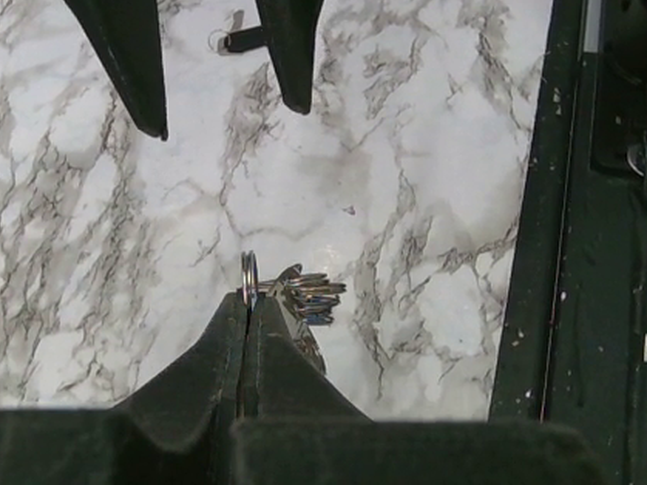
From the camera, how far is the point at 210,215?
Somewhere near 16.3 inches.

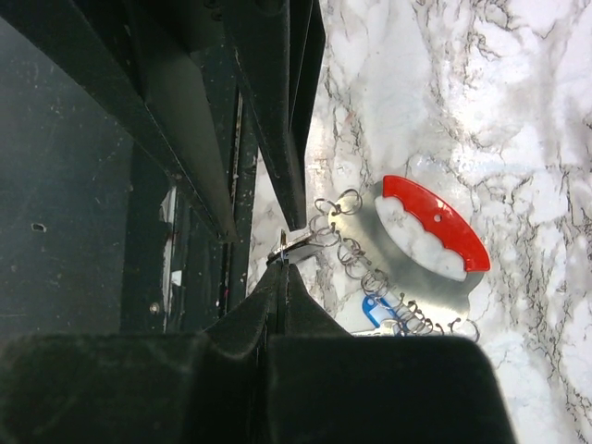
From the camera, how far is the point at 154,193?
Somewhere near 15.8 inches.

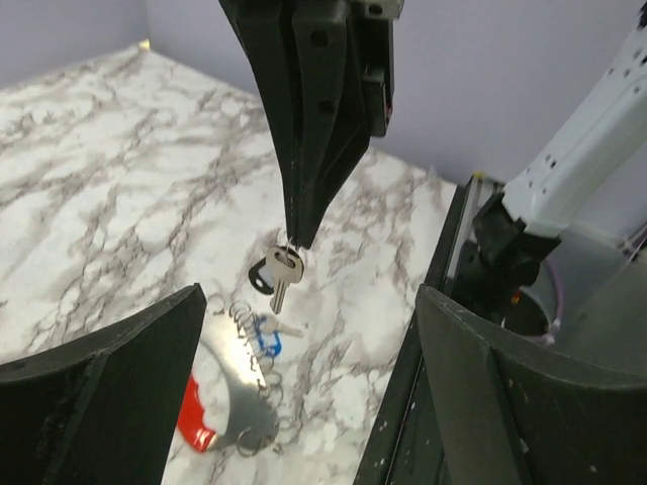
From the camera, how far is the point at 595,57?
Somewhere near 22.6 inches.

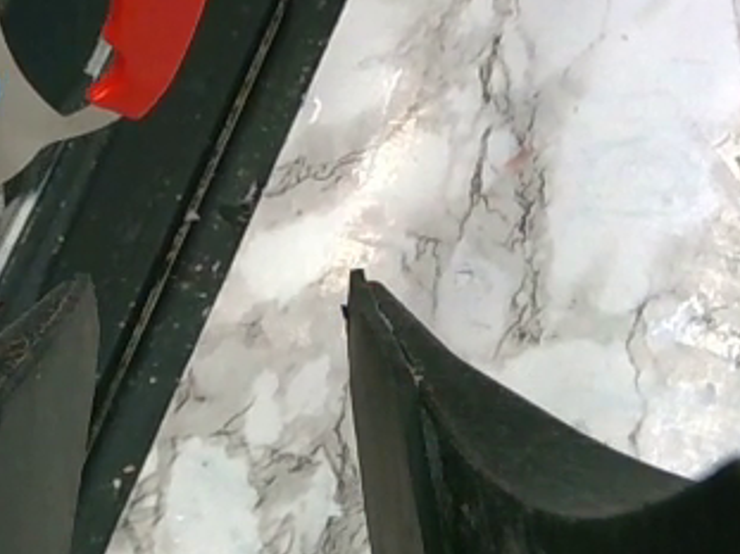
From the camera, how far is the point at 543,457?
Somewhere near 3.3 inches.

